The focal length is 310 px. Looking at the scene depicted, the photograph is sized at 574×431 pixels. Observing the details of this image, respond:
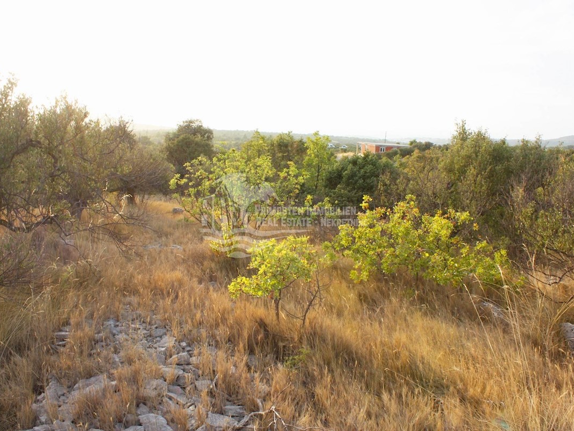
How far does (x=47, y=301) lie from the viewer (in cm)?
342

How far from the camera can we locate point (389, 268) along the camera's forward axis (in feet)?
14.7

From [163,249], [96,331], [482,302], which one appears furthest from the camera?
[163,249]

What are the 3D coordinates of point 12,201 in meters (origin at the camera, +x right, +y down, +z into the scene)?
(-3.88, -0.19, 4.37)

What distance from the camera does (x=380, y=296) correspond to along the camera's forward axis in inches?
180

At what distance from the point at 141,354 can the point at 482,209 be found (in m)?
7.38

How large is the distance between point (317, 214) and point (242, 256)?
2.18 meters

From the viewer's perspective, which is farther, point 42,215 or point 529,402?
point 42,215

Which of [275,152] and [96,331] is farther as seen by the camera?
[275,152]

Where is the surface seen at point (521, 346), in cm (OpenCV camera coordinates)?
(203, 113, 272)

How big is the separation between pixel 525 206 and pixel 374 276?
280cm

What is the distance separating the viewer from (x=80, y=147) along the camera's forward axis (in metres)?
6.06

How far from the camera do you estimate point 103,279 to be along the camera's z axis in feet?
14.8

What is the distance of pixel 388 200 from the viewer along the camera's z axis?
26.8 ft

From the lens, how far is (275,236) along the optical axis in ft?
24.8

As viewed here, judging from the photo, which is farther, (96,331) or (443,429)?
(96,331)

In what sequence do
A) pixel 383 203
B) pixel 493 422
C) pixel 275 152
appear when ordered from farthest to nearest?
pixel 275 152, pixel 383 203, pixel 493 422

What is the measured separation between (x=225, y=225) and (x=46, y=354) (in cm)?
324

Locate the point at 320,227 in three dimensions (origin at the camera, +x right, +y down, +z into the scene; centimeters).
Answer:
(90, 31, 830)

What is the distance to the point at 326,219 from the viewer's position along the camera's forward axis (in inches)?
323

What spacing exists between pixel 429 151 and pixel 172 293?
1260cm

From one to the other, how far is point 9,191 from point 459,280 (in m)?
6.29

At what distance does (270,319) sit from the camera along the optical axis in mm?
3652
